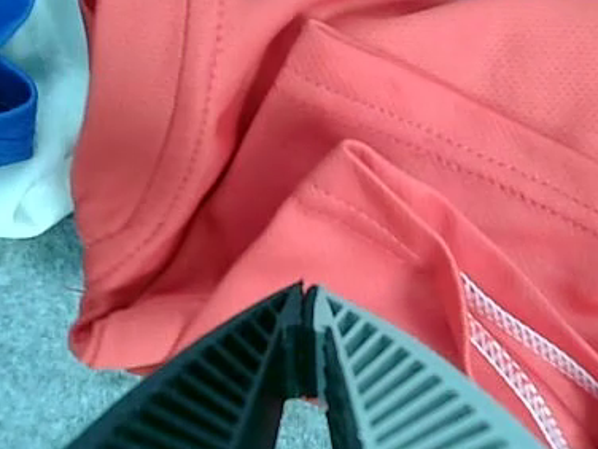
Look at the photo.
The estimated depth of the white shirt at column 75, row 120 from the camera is 18.1 centimetres.
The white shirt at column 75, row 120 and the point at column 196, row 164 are 3.4 centimetres apart.
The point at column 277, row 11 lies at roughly 17.1 centimetres from the camera.
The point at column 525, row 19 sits 17.5 centimetres from the camera.
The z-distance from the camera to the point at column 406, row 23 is 17.3 centimetres.
